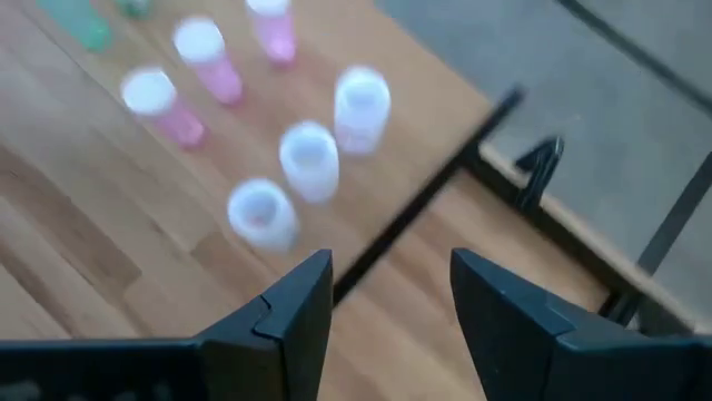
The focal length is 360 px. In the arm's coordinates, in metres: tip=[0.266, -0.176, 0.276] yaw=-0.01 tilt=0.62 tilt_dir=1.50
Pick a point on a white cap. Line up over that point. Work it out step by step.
White cap: pixel (149, 94)
Spot straight below the gripper: (361, 288)
Offset right in the picture ≈ -0.126 m
Offset up in the picture ≈ 0.097 m
Picture right, in the arm's axes = (cos(yaw), sin(yaw)) = (cos(-0.01), sin(-0.01)) = (1.000, -0.010)
Picture up, in the arm's axes = (-sin(yaw), cos(yaw)) = (0.010, 1.000)
Move = offset right × picture right + offset up × picture up = -0.126 × (1.000, -0.010) + 0.097 × (0.010, 1.000) = (-0.125, 0.098) m
Goal = tip + move = (0.266, -0.176) + (-0.125, 0.098) = (0.141, -0.078) m
Length of the move = √((-0.125)² + 0.098²) = 0.159 m
Lined up to begin with (within 0.02 m)? 0.159 ≥ 0.02, so no
